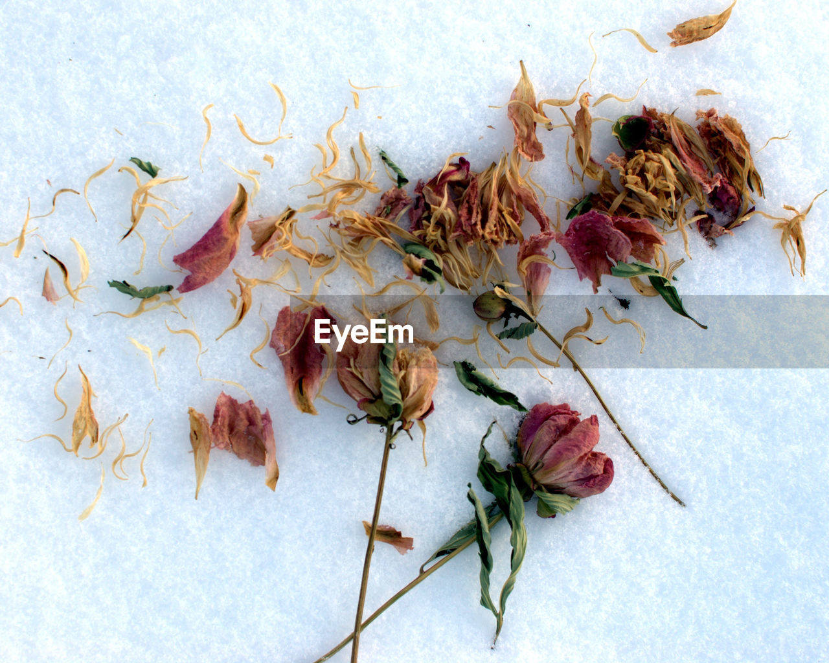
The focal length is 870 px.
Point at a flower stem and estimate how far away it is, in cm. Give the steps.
Location: (405, 591)
Edge pixels: (313, 662), (502, 515)
Apparent size = sqrt((502 - 313)^2 + (662 - 515)^2) = 239 px
Physical size ≈ 9.8 cm
Distance = focal length * physical size / apparent size = 870 * 9.8 / 239 = 35.7 cm
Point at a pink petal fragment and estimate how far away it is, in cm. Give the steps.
Location: (215, 245)
Edge pixels: (183, 292), (247, 194)
Apparent size = sqrt((247 - 183)^2 + (292 - 194)^2) = 117 px
Physical size ≈ 4.8 cm
Distance = focal length * physical size / apparent size = 870 * 4.8 / 117 = 35.7 cm
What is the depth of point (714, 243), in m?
0.383
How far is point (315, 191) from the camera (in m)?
0.372
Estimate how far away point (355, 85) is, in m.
0.373
